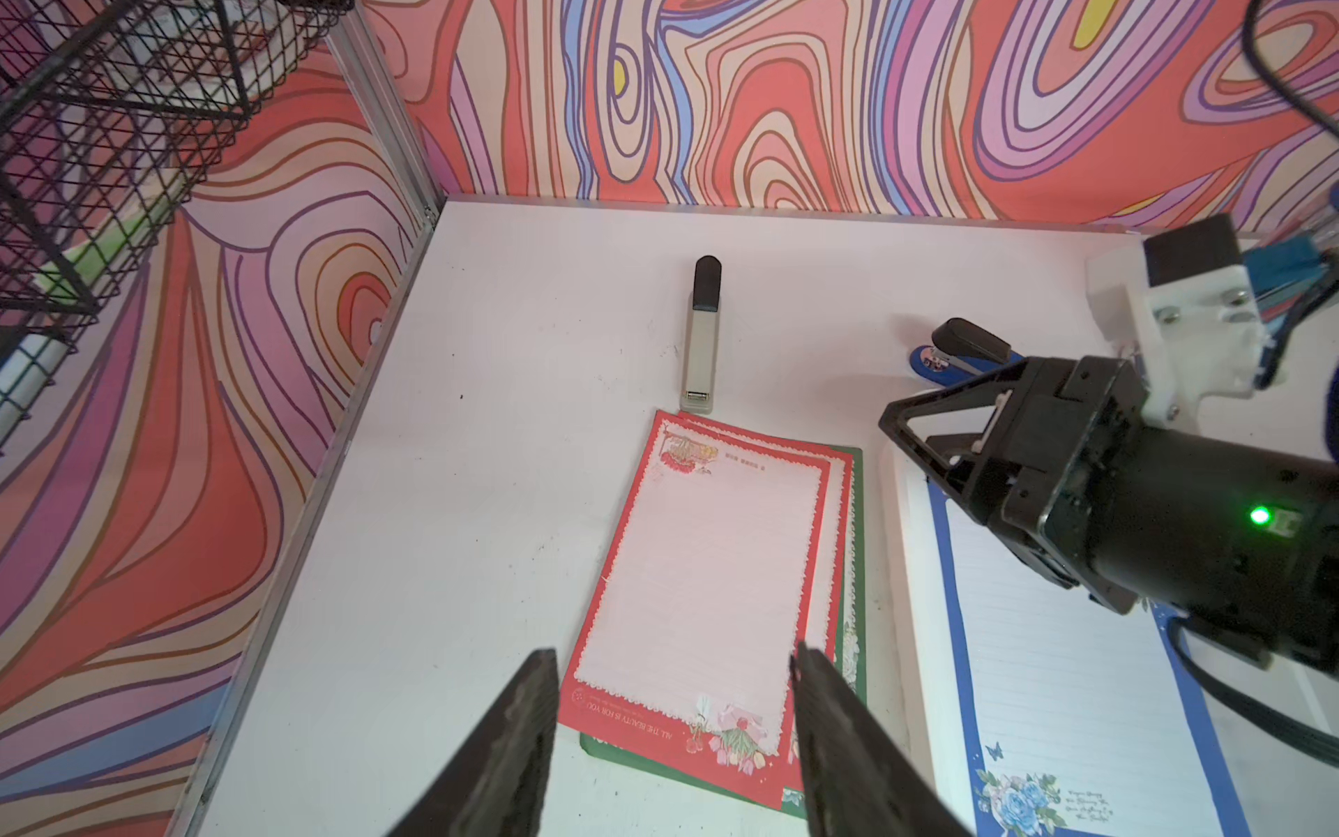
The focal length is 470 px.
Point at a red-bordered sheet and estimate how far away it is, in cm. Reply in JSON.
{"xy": [699, 742], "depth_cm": 33.6}
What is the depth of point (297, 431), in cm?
44.5
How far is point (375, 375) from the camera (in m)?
0.51
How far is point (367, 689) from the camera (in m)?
0.35
